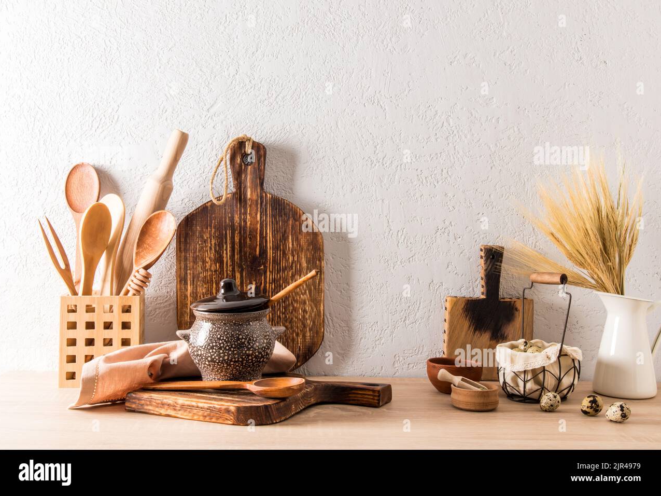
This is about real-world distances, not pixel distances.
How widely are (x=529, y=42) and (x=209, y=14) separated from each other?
0.67m

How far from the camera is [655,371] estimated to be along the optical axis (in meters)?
1.13

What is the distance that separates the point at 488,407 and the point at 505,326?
24cm

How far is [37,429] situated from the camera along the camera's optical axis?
791 mm

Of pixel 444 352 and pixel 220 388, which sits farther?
pixel 444 352

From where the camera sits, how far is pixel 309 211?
113 cm

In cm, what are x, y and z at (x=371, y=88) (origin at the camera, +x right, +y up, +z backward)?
(9, 33, -113)

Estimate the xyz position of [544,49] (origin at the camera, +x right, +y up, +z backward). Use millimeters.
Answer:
(444, 414, -1121)

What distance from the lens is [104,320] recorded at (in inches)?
39.9

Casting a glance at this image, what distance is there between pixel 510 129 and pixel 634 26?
34 centimetres

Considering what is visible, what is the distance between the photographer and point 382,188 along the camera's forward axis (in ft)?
3.71

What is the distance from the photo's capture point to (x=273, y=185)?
1136 millimetres

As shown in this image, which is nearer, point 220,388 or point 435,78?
point 220,388

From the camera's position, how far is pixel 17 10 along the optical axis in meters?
1.14

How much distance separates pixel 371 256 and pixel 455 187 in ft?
0.74

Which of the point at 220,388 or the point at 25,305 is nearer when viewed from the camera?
the point at 220,388

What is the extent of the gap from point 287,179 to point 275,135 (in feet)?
0.31

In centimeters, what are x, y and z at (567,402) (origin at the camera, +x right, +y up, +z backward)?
(42, -27, -96)

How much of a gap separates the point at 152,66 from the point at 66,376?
651 mm

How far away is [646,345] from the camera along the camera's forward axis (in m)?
0.98

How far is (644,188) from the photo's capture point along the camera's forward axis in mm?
1122
